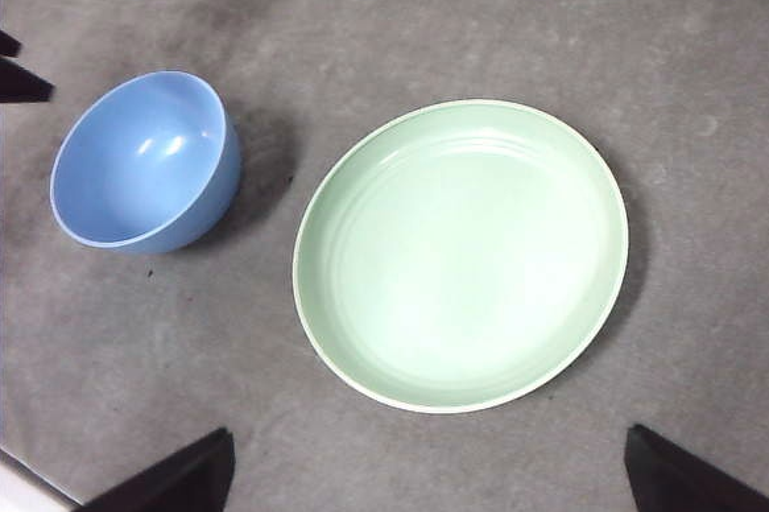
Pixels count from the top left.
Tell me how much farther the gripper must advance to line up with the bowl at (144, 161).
35.7 centimeters
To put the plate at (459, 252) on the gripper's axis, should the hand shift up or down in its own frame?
down
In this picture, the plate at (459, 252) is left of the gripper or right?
right
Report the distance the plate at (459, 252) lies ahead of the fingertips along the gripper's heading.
25.2 centimeters
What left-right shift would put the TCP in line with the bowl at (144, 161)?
21.6 centimeters to the left
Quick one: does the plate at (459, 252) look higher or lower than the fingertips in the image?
higher
